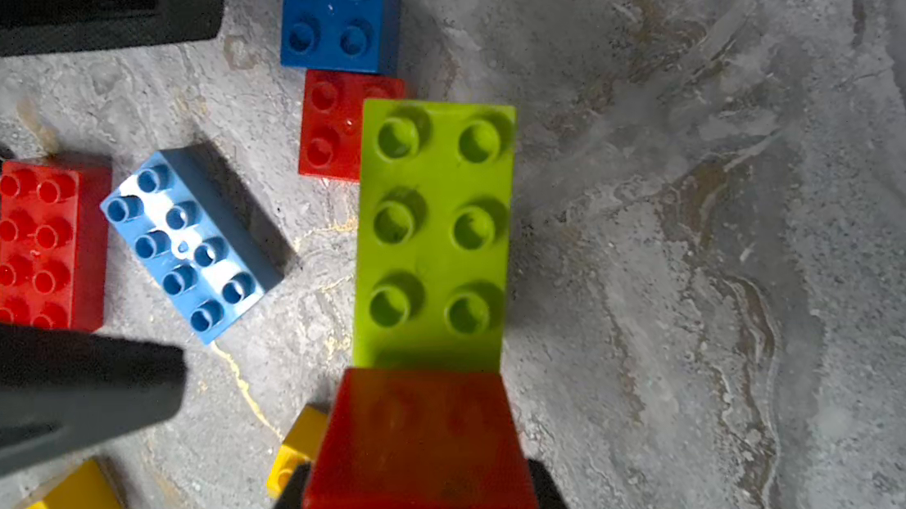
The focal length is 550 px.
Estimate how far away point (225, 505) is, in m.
0.23
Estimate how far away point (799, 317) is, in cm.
20.0
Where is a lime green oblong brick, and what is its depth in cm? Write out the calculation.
Position in the image: (434, 150)
Opposite edges: (358, 232), (508, 240)
Size in the image = √((508 − 358)² + (240 − 232)²) = 150 px
True size ≈ 3.1 cm
Depth = focal length × true size ÷ size in the image = 550 × 3.1 ÷ 150 = 11.4 cm
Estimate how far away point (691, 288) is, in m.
0.20
